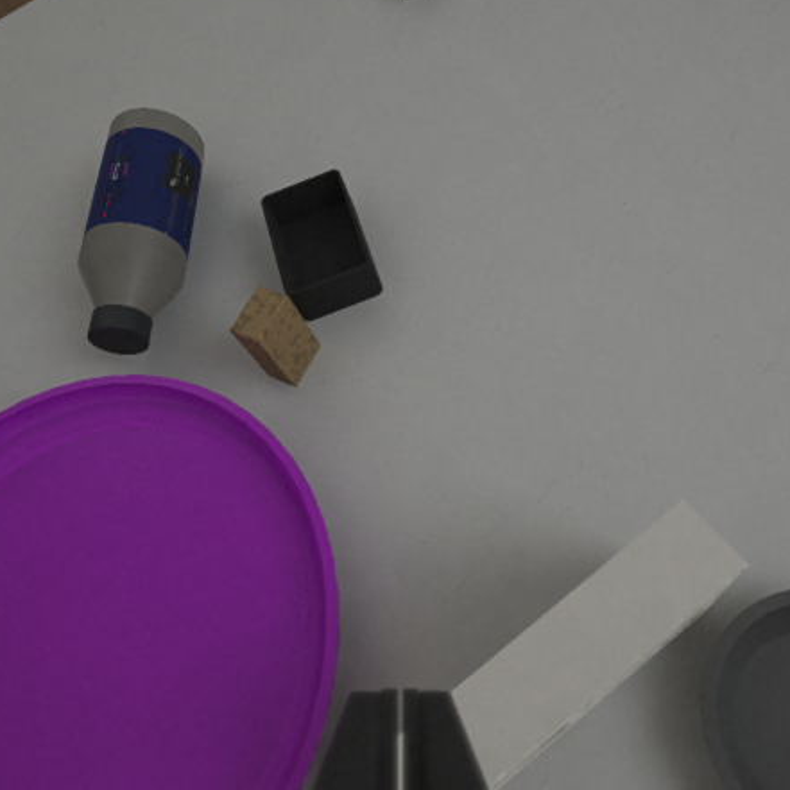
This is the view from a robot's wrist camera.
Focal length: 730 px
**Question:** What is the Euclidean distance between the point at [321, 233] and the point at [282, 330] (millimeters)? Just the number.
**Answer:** 91

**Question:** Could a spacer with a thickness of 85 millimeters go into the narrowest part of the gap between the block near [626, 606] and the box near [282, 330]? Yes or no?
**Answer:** yes

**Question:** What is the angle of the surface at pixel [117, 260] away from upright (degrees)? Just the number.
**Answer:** 58

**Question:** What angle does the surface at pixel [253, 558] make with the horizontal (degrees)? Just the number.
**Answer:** 0

